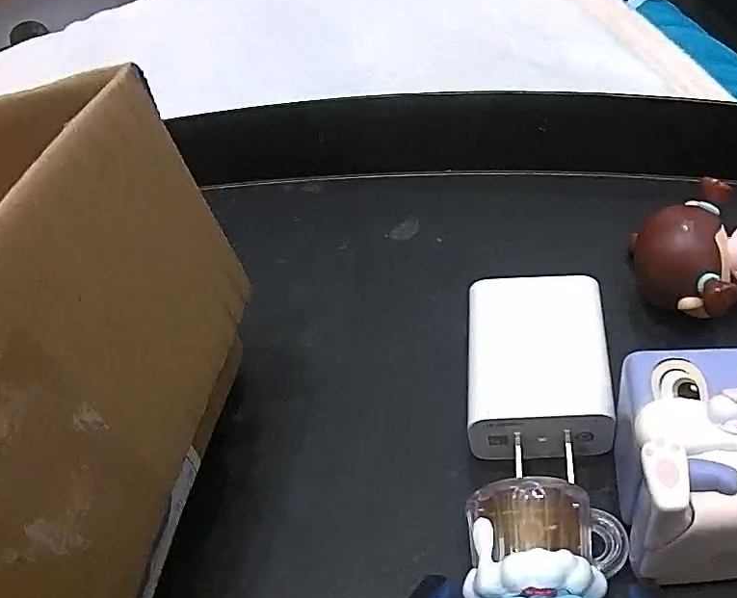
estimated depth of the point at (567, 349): 18.1 cm
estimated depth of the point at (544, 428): 17.1 cm
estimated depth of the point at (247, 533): 18.5 cm
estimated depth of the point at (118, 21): 48.5 cm
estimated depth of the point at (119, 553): 13.9 cm
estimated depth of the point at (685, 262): 19.1 cm
